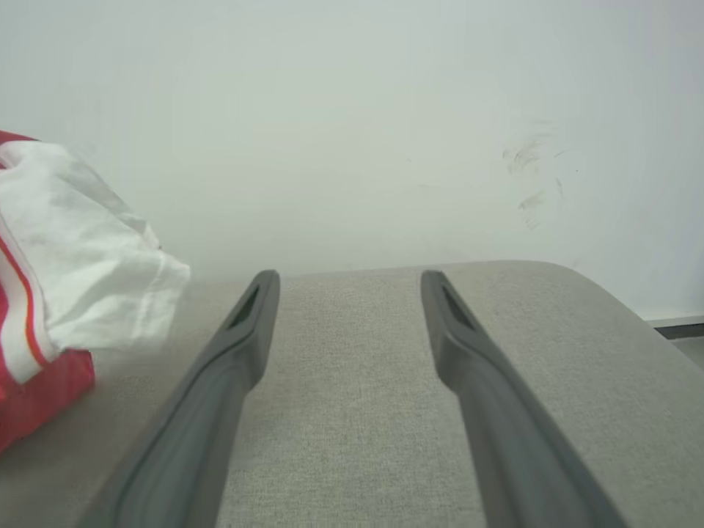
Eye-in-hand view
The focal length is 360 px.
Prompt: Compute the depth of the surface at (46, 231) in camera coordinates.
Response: about 6.4 in

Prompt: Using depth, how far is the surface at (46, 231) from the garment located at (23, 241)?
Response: about 0.4 in

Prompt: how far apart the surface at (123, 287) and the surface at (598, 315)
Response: about 17.8 in

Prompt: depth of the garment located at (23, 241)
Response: about 6.4 in

